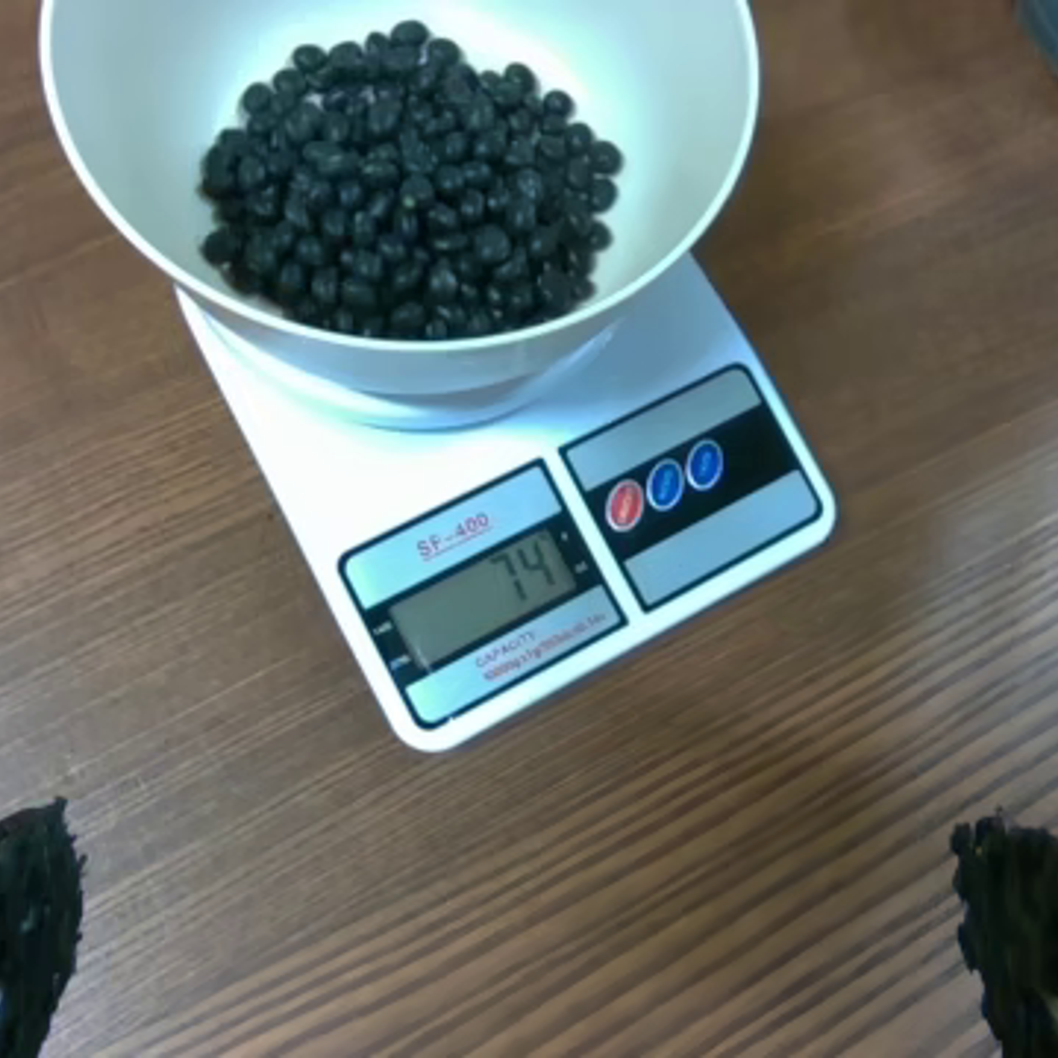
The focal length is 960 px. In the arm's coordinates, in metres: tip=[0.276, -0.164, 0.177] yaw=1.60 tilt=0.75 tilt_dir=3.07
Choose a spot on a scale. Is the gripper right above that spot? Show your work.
Scale: pixel (530, 518)
Spot straight below the gripper: (479, 835)
Offset right in the picture: about 0.012 m
Offset up in the picture: about 0.090 m
Picture right, in the arm's axes = (cos(yaw), sin(yaw)) = (cos(1.60), sin(1.60)) = (-0.029, 1.000)
Picture up, in the arm's axes = (-sin(yaw), cos(yaw)) = (-1.000, -0.029)
Move = offset right * picture right + offset up * picture up = 0.012 * (-0.029, 1.000) + 0.090 * (-1.000, -0.029) = (-0.090, 0.009) m
Goal = tip + move = (0.276, -0.164) + (-0.090, 0.009) = (0.186, -0.155) m
Distance to move = sqrt((-0.090)^2 + 0.009^2) = 0.090 m
Lined up (within 0.02 m)? 0.090 >= 0.02, so no
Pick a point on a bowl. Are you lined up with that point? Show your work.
Bowl: pixel (151, 60)
Spot straight below the gripper: (479, 835)
Offset right in the picture: about -0.095 m
Offset up in the picture: about 0.196 m
Picture right, in the arm's axes = (cos(yaw), sin(yaw)) = (cos(1.60), sin(1.60)) = (-0.029, 1.000)
Picture up, in the arm's axes = (-sin(yaw), cos(yaw)) = (-1.000, -0.029)
Move = offset right * picture right + offset up * picture up = -0.095 * (-0.029, 1.000) + 0.196 * (-1.000, -0.029) = (-0.193, -0.101) m
Goal = tip + move = (0.276, -0.164) + (-0.193, -0.101) = (0.083, -0.265) m
Distance to move = sqrt((-0.193)^2 + (-0.101)^2) = 0.218 m
Lined up (within 0.02 m)? 0.218 >= 0.02, so no
